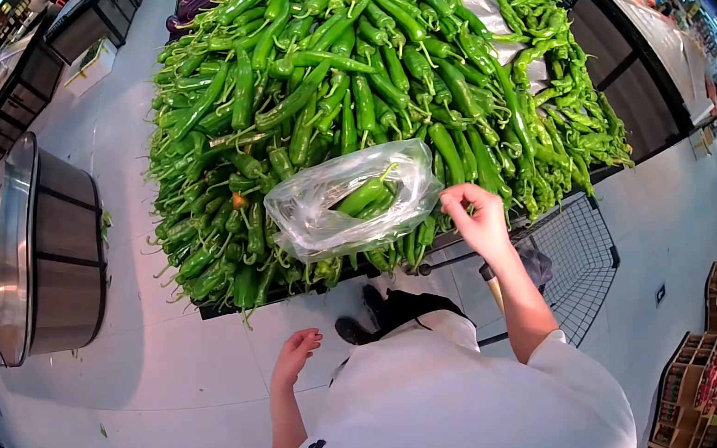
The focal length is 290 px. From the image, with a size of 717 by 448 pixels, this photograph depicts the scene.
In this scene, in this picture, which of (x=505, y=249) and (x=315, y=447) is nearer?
(x=315, y=447)

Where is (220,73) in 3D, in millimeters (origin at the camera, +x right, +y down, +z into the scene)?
(-253, -285, 434)

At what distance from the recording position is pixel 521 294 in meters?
0.355

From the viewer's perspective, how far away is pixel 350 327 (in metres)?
1.388

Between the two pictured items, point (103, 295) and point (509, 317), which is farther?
point (103, 295)

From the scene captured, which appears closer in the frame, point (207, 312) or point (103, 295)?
point (207, 312)

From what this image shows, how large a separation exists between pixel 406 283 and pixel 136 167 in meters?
2.023

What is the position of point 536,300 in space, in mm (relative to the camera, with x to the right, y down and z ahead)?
(271, 113, 360)

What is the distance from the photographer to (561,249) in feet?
3.772

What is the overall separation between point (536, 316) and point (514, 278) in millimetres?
83

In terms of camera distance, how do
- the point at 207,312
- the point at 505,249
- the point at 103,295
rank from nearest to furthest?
the point at 505,249 → the point at 207,312 → the point at 103,295

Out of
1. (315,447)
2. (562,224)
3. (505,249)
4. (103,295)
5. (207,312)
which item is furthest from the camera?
(103,295)

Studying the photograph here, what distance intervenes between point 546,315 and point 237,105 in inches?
24.24

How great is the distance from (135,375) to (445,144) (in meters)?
2.154

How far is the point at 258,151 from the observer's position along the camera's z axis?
1.612 ft

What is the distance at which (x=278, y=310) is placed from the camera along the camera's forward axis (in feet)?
4.837

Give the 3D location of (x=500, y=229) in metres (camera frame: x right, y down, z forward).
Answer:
(0.195, 0.007, 0.357)

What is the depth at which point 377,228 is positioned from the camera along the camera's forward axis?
1.359 feet

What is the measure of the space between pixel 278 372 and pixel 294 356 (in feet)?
0.151

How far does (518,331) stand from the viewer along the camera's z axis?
380 millimetres

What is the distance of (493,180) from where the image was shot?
52.1cm

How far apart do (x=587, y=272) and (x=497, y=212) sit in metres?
1.236

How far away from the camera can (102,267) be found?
4.685 ft
